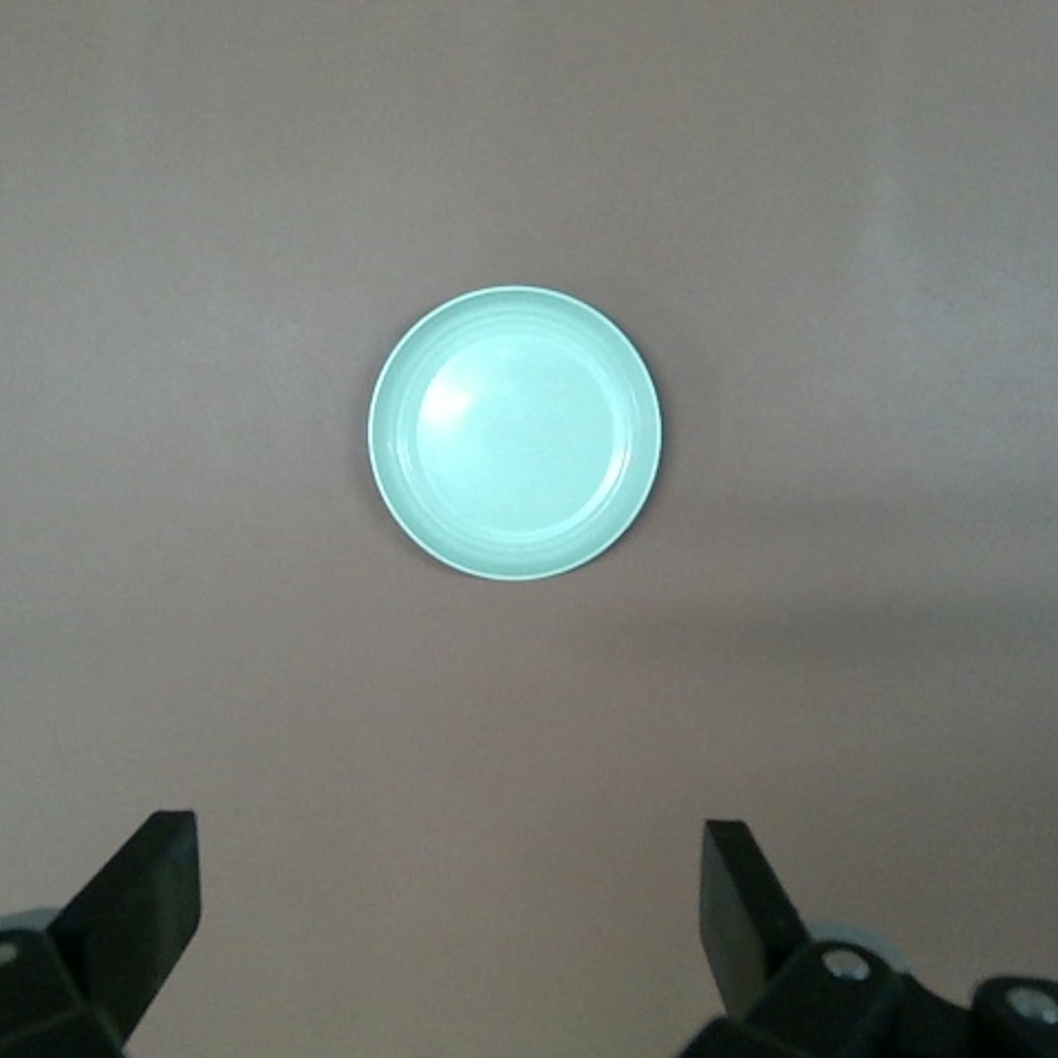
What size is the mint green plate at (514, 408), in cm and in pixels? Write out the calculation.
Physical size: about 19.9 cm
Edges: (514, 287), (514, 578)
Size in the image = 578 - 287 = 291 px
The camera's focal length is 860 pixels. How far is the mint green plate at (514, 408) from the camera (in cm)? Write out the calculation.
Depth = focal length * physical size / size in the image = 860 * 19.9 / 291 = 58.8 cm
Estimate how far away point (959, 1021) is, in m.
0.101
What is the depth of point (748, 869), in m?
0.129
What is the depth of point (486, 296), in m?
0.575
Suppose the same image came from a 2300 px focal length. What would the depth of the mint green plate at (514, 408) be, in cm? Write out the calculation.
Depth = focal length * physical size / size in the image = 2300 * 19.9 / 291 = 157.3 cm
